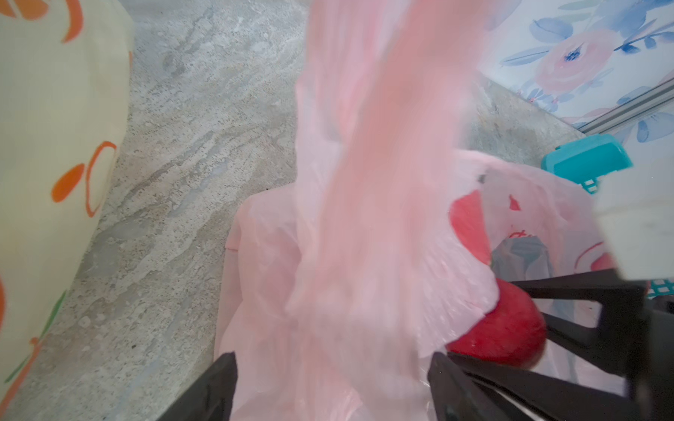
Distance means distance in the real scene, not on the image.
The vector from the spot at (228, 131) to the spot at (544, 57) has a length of 24 in.
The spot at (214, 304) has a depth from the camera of 7 in.
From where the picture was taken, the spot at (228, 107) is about 9 in away.
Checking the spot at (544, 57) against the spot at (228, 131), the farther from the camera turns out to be the spot at (544, 57).
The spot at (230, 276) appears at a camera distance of 8 in.
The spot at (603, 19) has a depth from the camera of 18 in.
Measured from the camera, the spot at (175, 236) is 7 in away.
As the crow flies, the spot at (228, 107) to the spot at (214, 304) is 7 in.
